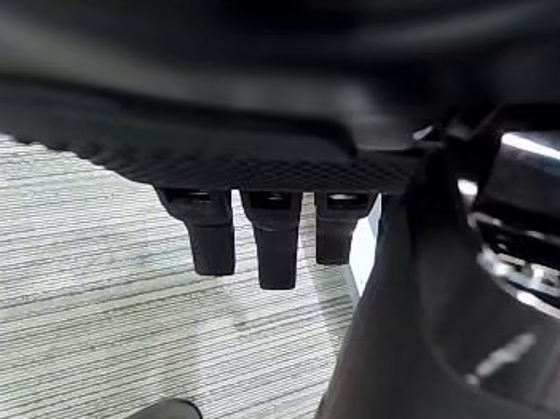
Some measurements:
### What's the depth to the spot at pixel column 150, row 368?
approximately 60.1 cm

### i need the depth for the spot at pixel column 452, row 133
approximately 6.6 cm

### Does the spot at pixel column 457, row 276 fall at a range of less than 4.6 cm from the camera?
no

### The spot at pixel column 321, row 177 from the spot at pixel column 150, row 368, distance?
approximately 57.7 cm

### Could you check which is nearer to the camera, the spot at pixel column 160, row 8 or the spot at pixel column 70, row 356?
the spot at pixel column 160, row 8

